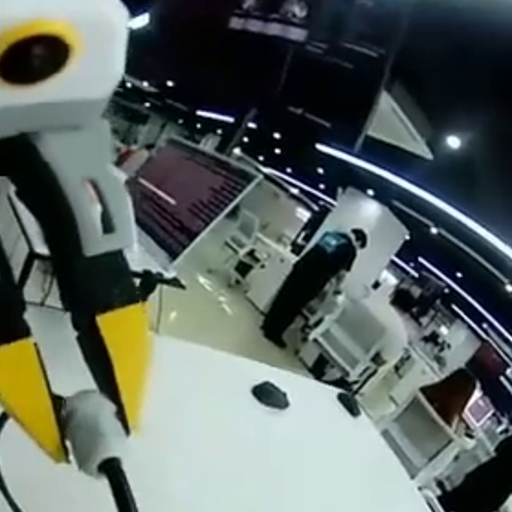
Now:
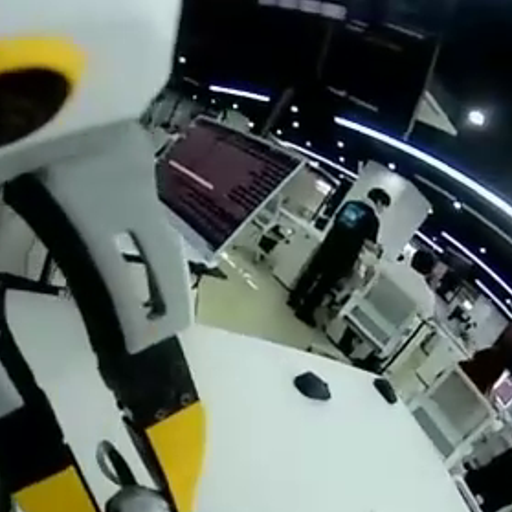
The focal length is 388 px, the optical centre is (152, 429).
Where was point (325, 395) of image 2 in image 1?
[284, 404]
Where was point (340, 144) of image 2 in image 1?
[320, 170]
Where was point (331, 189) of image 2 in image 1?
[310, 216]
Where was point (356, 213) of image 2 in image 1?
[336, 241]
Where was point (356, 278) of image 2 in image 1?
[329, 301]
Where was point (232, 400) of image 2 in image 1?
[188, 407]
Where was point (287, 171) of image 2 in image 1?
[243, 185]
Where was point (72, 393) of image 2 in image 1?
hidden
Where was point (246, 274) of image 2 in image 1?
[221, 297]
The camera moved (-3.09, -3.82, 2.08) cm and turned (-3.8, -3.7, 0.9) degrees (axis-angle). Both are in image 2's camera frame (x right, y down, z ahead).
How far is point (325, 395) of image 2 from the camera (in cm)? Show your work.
In image 1: (284, 404)
Lens distortion: too large to triangulate
Depth by eye ~ 76.5 cm
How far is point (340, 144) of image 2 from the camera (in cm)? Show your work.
In image 1: (320, 170)
Lens distortion: too large to triangulate
Depth by eye ~ 416.1 cm
